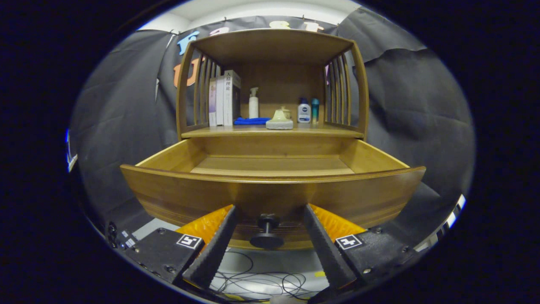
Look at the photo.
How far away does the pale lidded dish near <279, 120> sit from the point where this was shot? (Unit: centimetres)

35.8

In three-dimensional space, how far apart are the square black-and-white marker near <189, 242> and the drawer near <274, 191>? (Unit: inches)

3.5

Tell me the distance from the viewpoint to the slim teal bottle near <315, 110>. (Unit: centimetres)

60.9

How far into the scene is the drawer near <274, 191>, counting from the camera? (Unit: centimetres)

12.2

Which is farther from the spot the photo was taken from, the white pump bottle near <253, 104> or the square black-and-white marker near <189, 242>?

white pump bottle

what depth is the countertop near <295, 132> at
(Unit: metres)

0.330

